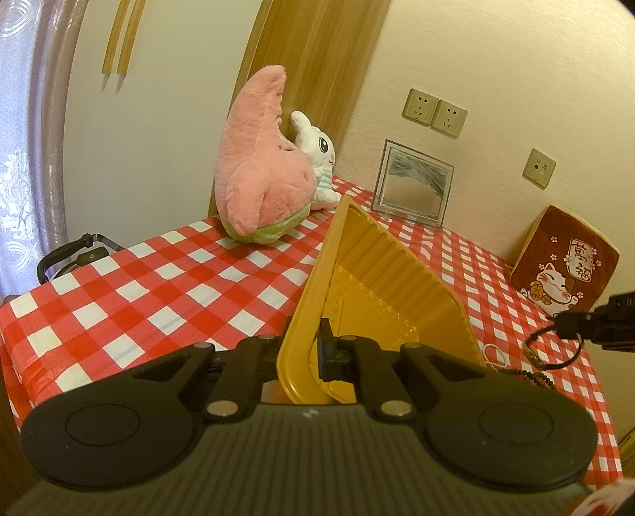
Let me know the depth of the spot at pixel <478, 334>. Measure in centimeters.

38.7 centimeters

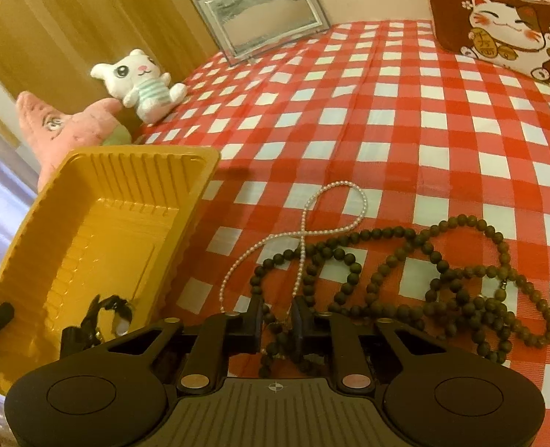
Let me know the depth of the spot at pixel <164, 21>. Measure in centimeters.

49.9 centimeters

